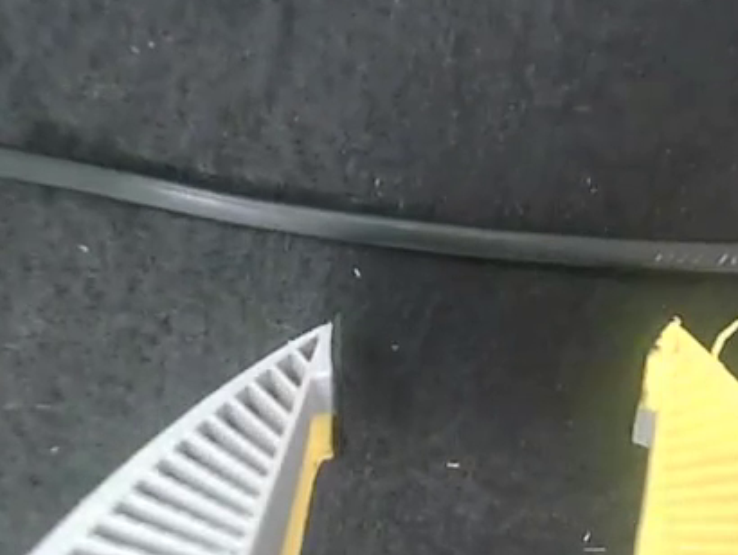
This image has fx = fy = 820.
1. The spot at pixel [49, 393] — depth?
I'd estimate 5.3 inches.
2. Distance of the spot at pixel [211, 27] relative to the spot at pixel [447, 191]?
1.7 inches or so.
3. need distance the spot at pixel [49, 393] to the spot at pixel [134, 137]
Around 1.7 inches, point to point.
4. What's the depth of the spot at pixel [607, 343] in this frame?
5.2 inches, roughly.
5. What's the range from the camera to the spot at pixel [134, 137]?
Approximately 4.9 inches.
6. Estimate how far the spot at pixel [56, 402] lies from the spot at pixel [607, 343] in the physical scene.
It comes to 3.5 inches.
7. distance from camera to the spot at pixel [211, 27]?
It's about 4.8 inches away.
